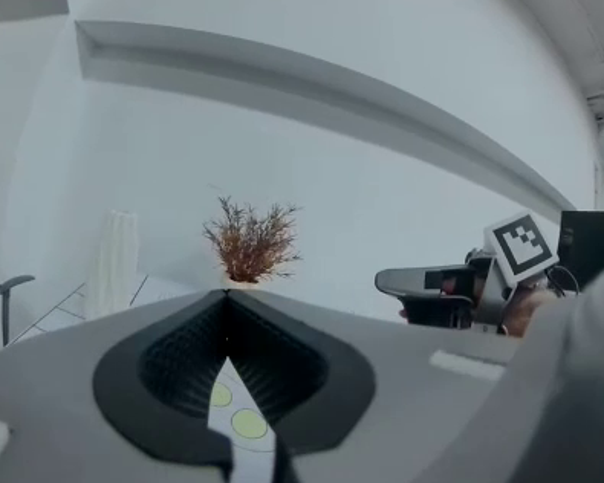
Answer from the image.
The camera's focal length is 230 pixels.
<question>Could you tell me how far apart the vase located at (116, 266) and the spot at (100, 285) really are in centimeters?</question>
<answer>Approximately 4 cm.</answer>
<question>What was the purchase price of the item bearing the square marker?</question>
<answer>The purchase price cannot be determined from the photograph.</answer>
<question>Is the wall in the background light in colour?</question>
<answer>Yes, it is.</answer>
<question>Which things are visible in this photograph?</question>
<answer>The photograph shows a reddish-brown dried plant, a pale ribbed object, a hand-held device bearing a black-and-white square marker, and dark gripper parts in front of a pale wall.</answer>
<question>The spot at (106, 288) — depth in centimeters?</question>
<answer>Approximately 25 cm.</answer>
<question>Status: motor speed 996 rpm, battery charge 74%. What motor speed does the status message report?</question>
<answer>996 rpm.</answer>
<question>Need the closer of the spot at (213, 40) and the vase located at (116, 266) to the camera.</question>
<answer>The vase located at (116, 266).</answer>
